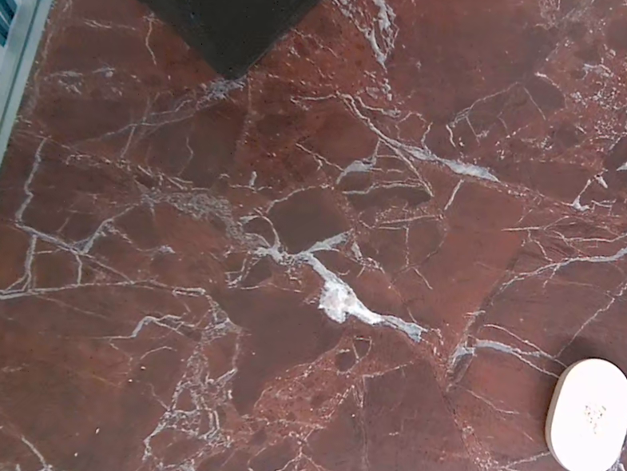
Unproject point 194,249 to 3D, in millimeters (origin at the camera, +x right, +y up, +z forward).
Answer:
(-68, -9, 358)

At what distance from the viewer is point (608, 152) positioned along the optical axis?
1.040 feet

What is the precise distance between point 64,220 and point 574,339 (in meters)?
0.321

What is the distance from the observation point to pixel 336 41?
0.373 m

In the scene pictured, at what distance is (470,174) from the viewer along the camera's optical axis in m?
0.333

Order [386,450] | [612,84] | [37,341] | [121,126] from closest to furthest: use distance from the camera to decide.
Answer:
[386,450]
[612,84]
[37,341]
[121,126]

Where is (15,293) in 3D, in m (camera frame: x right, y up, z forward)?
(-0.170, -0.034, 0.373)

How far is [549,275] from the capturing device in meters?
0.307

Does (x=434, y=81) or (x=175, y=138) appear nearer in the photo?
(x=434, y=81)

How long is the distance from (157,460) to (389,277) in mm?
163

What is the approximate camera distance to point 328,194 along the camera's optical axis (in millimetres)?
349

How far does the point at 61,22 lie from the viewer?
1.360 ft

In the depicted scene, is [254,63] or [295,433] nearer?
[295,433]

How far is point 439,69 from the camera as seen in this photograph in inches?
13.94

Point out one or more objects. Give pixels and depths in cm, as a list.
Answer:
- pink cases [589,416]: 26.0 cm

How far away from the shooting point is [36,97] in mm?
404

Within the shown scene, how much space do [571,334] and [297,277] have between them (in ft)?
0.560

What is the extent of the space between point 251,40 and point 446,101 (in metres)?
0.125
